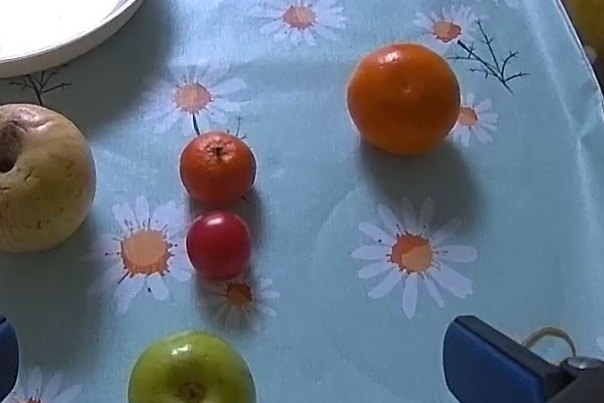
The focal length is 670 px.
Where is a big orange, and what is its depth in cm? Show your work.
Position in the image: (402, 96)
Opposite edges: (347, 103), (459, 95)
Size in pixels = sqrt((459 - 347)^2 + (103 - 95)^2) = 112 px
True size ≈ 5.9 cm
Distance = focal length * true size / size in pixels = 670 * 5.9 / 112 = 35.3 cm
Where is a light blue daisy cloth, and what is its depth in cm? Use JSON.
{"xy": [521, 225], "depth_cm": 32.8}
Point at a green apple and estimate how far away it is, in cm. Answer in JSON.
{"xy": [188, 387], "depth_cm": 24.4}
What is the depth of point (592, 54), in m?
0.65
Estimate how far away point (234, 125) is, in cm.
37.2
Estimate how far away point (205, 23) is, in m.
0.42
